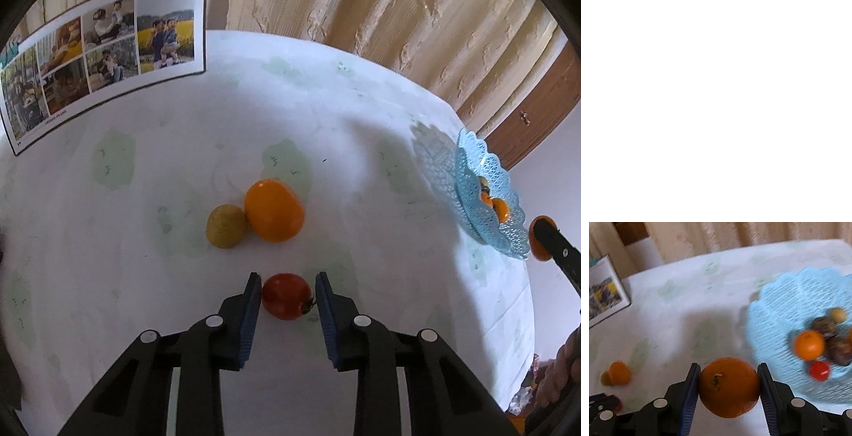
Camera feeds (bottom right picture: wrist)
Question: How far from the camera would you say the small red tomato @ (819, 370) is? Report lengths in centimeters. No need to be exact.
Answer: The camera is 19 centimeters from the small red tomato @ (819, 370).

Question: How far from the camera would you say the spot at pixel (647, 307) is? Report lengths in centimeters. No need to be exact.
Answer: The camera is 40 centimeters from the spot at pixel (647, 307).

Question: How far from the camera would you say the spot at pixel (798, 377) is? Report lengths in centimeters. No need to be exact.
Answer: The camera is 20 centimeters from the spot at pixel (798, 377).

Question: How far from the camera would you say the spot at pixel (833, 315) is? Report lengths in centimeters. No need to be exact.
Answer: The camera is 24 centimeters from the spot at pixel (833, 315).

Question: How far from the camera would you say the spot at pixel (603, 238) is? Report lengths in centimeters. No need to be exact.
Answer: The camera is 55 centimeters from the spot at pixel (603, 238).

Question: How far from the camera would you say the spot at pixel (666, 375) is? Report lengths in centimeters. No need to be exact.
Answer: The camera is 27 centimeters from the spot at pixel (666, 375).

